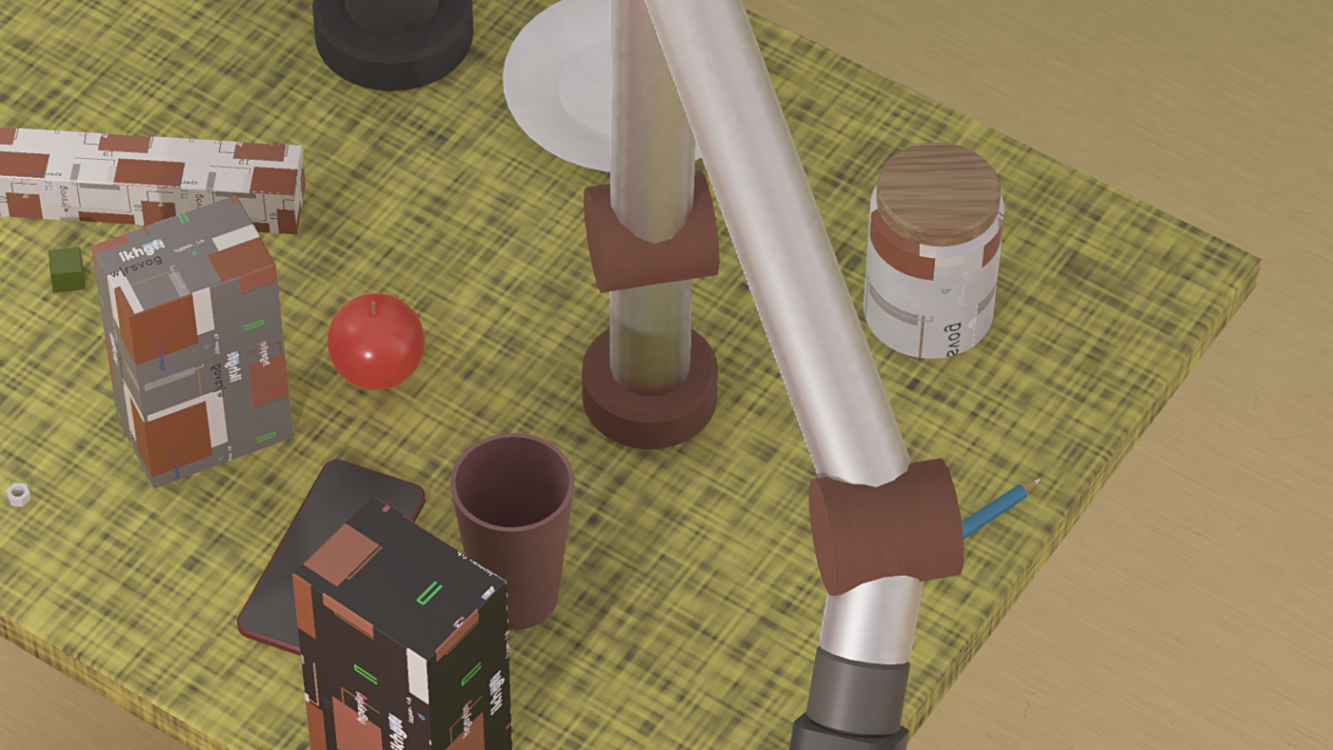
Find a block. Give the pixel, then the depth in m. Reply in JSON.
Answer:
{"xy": [67, 269], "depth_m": 2.707}

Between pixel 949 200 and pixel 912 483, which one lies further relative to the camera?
pixel 949 200

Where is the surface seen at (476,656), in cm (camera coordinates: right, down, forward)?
(-10.7, 15.9, 237.9)

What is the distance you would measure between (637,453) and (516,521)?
4.67 inches

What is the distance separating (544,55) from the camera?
2.84 meters

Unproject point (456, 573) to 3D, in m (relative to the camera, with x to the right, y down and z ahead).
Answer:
(-0.118, 0.111, 2.363)

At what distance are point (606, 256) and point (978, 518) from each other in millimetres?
294

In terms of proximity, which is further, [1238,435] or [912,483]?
[1238,435]

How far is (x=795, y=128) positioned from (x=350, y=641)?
607 mm

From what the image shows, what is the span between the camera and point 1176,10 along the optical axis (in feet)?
12.27

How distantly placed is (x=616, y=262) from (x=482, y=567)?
240mm

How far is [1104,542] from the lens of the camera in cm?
336.9

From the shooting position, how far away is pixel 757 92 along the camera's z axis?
228.0 cm

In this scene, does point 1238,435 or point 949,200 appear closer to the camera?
point 949,200

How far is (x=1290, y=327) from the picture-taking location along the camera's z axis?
3.51 m

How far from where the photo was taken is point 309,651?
2.41m

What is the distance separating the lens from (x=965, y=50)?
3.71 metres

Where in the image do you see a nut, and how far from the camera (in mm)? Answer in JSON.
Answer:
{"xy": [18, 489], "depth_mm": 2617}

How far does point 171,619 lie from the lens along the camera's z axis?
8.399 feet
